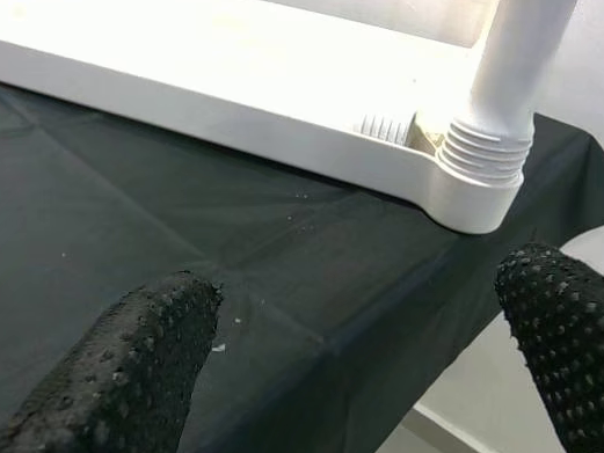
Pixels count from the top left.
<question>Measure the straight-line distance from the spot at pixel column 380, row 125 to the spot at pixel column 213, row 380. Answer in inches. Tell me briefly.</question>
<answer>7.9 inches or so.</answer>
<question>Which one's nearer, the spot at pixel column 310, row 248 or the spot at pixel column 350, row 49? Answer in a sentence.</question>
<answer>I'd say the spot at pixel column 310, row 248.</answer>
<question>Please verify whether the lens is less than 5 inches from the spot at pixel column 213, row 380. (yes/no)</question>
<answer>no</answer>
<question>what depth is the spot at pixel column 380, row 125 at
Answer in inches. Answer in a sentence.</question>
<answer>It's 12.5 inches away.</answer>
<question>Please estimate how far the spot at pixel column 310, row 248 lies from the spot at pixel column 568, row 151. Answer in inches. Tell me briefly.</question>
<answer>~11.8 inches</answer>
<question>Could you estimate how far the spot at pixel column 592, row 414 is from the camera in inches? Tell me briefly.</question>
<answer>2.7 inches or so.</answer>
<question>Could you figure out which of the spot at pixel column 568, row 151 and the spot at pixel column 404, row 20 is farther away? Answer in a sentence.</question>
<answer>The more distant is the spot at pixel column 404, row 20.</answer>
